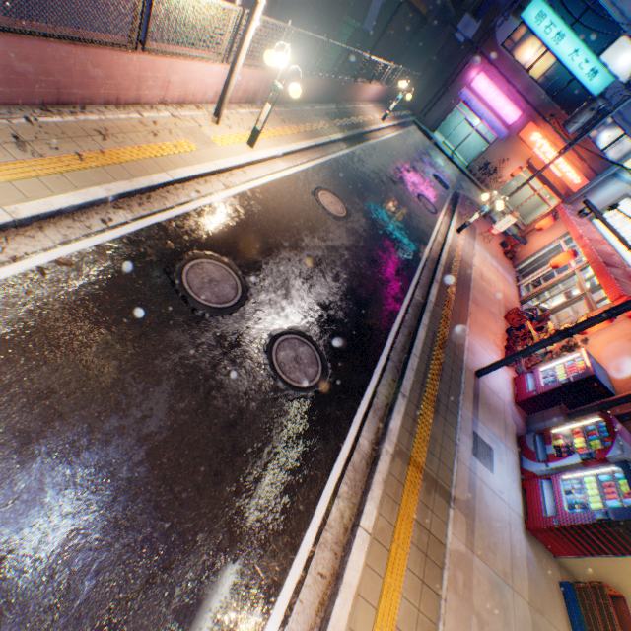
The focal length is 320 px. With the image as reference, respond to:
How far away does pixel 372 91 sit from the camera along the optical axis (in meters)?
18.6

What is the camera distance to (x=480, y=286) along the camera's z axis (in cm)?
1306

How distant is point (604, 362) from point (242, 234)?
10.3 m

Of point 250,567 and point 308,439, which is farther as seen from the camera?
point 308,439

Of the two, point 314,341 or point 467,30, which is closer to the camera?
point 314,341

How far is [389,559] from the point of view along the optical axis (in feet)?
14.7

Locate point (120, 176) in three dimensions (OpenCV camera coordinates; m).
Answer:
(-3.38, -2.41, 5.48)

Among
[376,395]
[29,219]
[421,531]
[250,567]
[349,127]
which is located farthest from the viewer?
[349,127]

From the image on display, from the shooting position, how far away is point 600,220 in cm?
597

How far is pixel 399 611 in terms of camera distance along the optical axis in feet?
13.7

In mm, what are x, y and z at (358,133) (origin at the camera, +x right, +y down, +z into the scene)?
(2041, -8657, 15016)

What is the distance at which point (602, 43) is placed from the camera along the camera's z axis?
70.3 ft

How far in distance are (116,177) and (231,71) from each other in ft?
13.3

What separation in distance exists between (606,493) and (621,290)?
6198 mm

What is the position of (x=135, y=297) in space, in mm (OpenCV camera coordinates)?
(-2673, -271, 4688)

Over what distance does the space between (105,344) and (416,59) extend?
68.0m

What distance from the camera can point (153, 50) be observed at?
609cm

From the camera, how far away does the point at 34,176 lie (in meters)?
4.57

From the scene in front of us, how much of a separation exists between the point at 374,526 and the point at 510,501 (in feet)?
13.0

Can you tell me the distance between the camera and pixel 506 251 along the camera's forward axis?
59.1ft

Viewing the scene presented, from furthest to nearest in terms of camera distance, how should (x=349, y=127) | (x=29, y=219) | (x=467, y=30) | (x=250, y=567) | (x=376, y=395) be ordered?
(x=467, y=30) > (x=349, y=127) > (x=376, y=395) > (x=29, y=219) > (x=250, y=567)

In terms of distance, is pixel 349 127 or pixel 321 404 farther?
pixel 349 127

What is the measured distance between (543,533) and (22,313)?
31.2 ft
